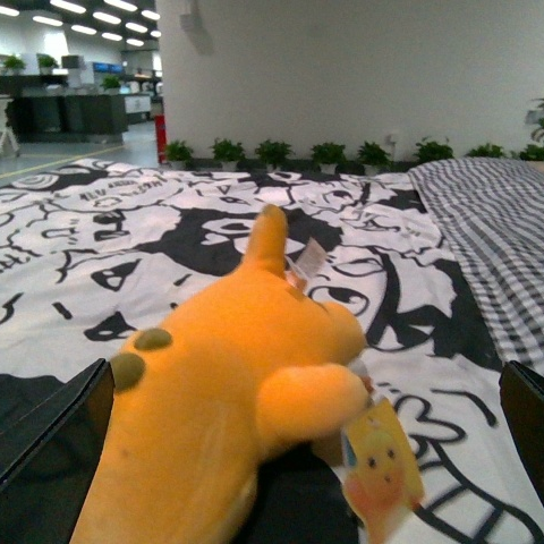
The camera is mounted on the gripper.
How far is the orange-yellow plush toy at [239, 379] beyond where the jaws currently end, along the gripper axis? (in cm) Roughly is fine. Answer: Approx. 12 centimetres.
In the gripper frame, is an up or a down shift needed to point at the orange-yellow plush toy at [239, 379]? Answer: It's down in the gripper's frame.
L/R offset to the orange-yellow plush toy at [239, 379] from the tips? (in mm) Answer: Just about 24 millimetres left.
